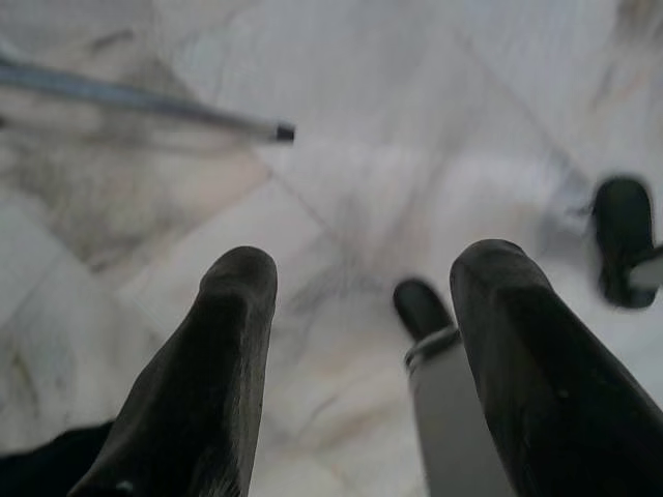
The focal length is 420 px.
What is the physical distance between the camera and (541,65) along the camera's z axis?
1.877 feet

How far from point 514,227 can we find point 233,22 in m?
0.50

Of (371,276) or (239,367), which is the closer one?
(239,367)

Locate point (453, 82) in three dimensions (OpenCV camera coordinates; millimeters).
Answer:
(171, -239, 581)

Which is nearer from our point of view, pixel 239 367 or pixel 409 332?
pixel 239 367

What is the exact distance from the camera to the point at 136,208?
24.33 inches

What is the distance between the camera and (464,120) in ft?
1.93

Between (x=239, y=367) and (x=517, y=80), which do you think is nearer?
(x=239, y=367)

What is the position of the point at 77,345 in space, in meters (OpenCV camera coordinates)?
(-0.405, 0.149, 0.655)

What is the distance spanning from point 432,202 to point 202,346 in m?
0.57

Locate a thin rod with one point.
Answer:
(146,97)

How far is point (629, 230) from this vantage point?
54.0cm

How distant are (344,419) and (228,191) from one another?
389 mm

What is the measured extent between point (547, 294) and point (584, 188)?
616mm

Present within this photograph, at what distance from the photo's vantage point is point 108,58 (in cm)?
59.3

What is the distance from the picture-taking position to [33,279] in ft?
2.11

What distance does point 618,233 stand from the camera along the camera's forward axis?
0.54 m

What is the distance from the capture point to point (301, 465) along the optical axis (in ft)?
2.15
